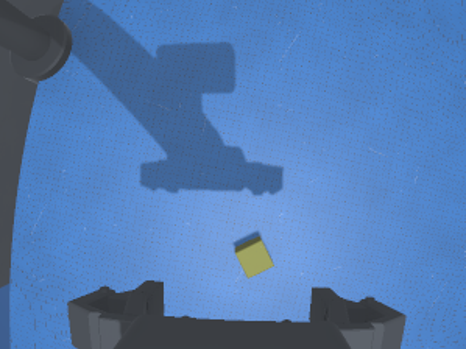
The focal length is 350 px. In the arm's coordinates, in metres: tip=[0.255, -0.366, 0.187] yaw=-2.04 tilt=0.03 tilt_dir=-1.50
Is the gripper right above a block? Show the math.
Block: pixel (253, 257)
Going straight down, the gripper lands at: (234, 230)
Offset right in the image ~ 0.022 m
Offset up in the image ~ -0.025 m
Image right, in the arm's axes = (cos(yaw), sin(yaw)) = (cos(-2.04), sin(-2.04)) = (-0.452, -0.892)
Image up, in the arm's axes = (-sin(yaw), cos(yaw)) = (0.892, -0.452)
Move = offset right * image right + offset up * image up = 0.022 * (-0.452, -0.892) + (-0.025) * (0.892, -0.452) = (-0.032, -0.008) m
Target = tip + move = (0.255, -0.366) + (-0.032, -0.008) = (0.223, -0.374) m
Distance to move = sqrt((-0.032)**2 + (-0.008)**2) = 0.033 m
Lined up (within 0.02 m)? 0.033 >= 0.02, so no
